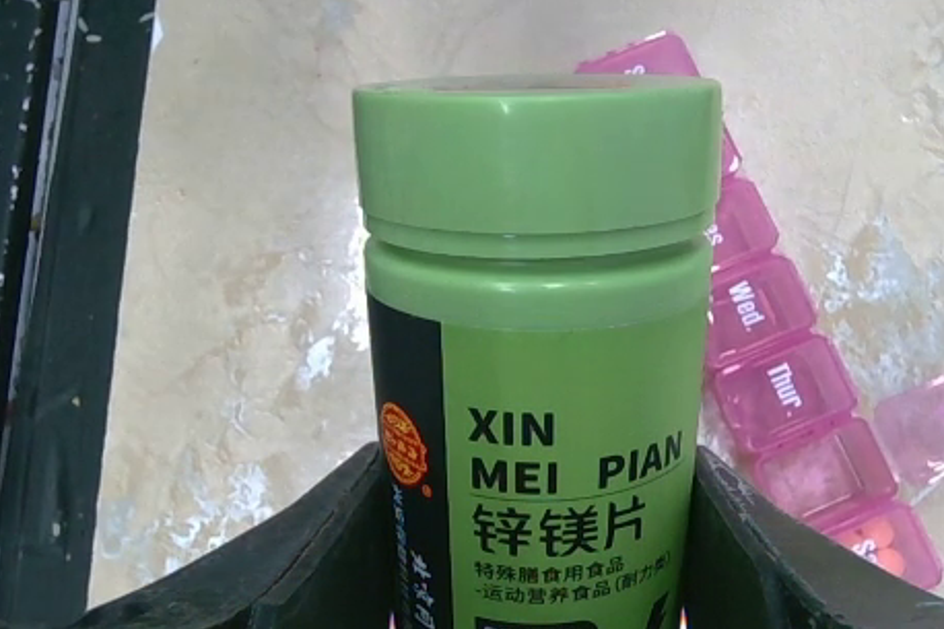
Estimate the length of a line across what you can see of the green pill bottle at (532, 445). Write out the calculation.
Actual size ≈ 4.4 cm
Opposite edges: (382, 445), (695, 445)
Size in the image = 695 - 382 = 313 px
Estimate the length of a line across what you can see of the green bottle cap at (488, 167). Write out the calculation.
Actual size ≈ 4.5 cm
Opposite edges: (359, 171), (717, 162)
Size in the image = sqrt((717 - 359)^2 + (171 - 162)^2) = 358 px
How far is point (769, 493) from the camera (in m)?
0.261
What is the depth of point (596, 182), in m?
0.091
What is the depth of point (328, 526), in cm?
10.2
